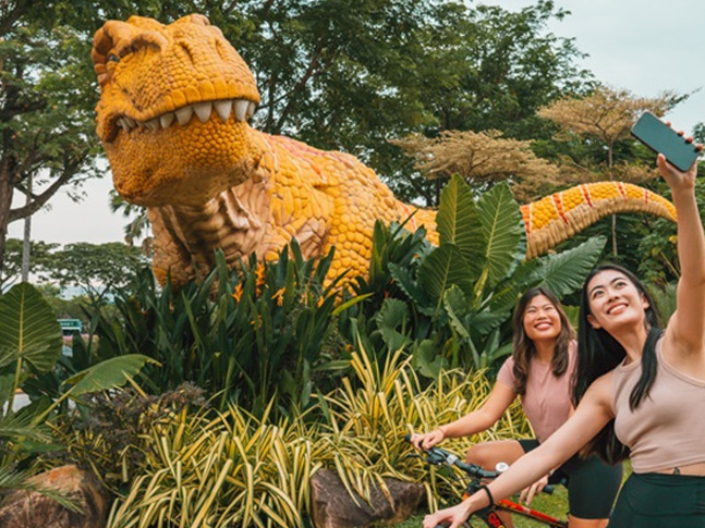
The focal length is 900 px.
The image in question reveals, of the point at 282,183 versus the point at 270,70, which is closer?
the point at 282,183

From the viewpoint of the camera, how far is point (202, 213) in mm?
6216

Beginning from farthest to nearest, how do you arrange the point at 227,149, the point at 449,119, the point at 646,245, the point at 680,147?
the point at 449,119 > the point at 646,245 > the point at 227,149 > the point at 680,147

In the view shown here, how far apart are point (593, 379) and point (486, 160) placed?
57.1ft

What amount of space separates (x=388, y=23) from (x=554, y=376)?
1507cm

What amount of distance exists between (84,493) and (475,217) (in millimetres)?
3642

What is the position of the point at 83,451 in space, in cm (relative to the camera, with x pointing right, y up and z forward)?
(-163, -114, 572)

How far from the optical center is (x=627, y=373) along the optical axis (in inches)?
90.7

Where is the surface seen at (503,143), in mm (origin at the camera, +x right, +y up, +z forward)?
(3361, 2684, 19807)

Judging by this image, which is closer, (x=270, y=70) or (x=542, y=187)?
(x=270, y=70)

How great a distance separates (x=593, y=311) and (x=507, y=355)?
16.7 feet

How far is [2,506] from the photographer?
5099mm

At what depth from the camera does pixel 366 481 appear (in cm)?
556

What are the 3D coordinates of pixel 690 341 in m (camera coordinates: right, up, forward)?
(0.80, -0.18, 2.08)

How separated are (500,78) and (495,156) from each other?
7181mm

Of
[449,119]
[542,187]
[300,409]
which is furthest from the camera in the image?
[449,119]

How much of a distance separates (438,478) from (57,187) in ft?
49.4

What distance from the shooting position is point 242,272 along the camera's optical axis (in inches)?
256

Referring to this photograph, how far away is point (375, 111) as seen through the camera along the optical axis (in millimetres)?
17371

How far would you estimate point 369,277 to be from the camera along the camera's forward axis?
7.44 meters

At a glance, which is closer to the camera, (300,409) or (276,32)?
(300,409)

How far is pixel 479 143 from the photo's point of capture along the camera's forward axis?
19.6 m

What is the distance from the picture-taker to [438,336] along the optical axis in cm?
723
